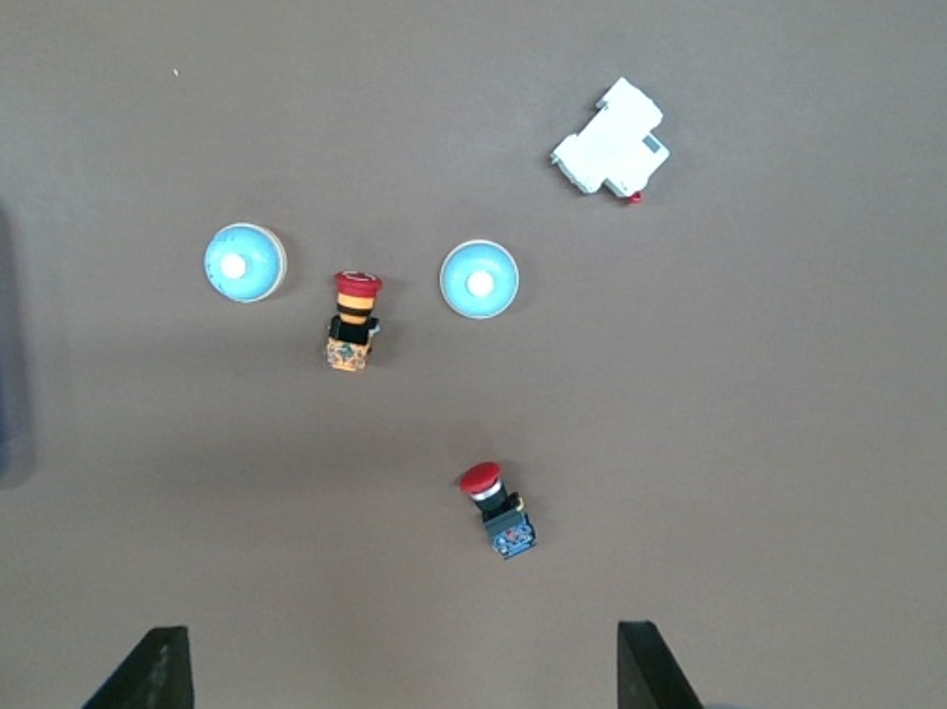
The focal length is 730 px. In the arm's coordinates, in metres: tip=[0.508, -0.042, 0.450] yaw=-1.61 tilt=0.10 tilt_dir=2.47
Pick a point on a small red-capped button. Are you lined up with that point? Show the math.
Small red-capped button: pixel (350, 322)
Spot straight below the gripper: (466, 336)
Gap right in the image ≈ -0.093 m
Gap up in the image ≈ 0.016 m
Image right, in the arm's axes = (cos(yaw), sin(yaw)) = (cos(-1.61), sin(-1.61)) = (-0.039, -0.999)
Image up, in the arm's axes = (-sin(yaw), cos(yaw)) = (0.999, -0.039)
Move = gap right * image right + gap up * image up = -0.093 * (-0.039, -0.999) + 0.016 * (0.999, -0.039) = (0.020, 0.092) m
Goal = tip + move = (0.508, -0.042) + (0.020, 0.092) = (0.528, 0.050) m
Distance to move = sqrt(0.020^2 + 0.092^2) = 0.094 m
Lined up (within 0.02 m)? 0.094 >= 0.02, so no
